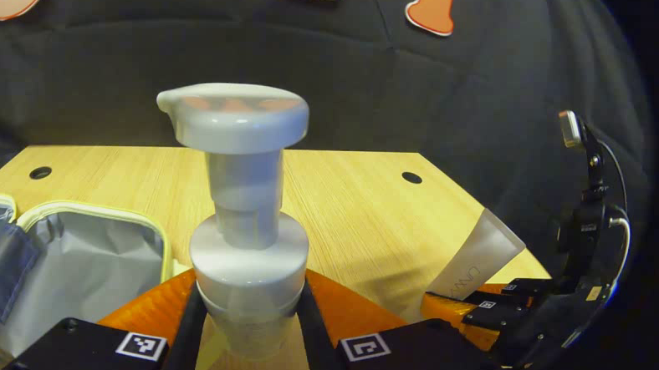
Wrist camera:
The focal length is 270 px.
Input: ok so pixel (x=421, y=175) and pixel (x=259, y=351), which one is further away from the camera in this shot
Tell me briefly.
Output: Pixel (x=421, y=175) is further.
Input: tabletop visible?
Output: yep
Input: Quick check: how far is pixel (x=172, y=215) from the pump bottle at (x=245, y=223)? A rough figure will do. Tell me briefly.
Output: Just about 37 centimeters.
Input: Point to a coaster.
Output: I can't find the coaster in this picture.
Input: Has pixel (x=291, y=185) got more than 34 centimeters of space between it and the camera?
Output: yep
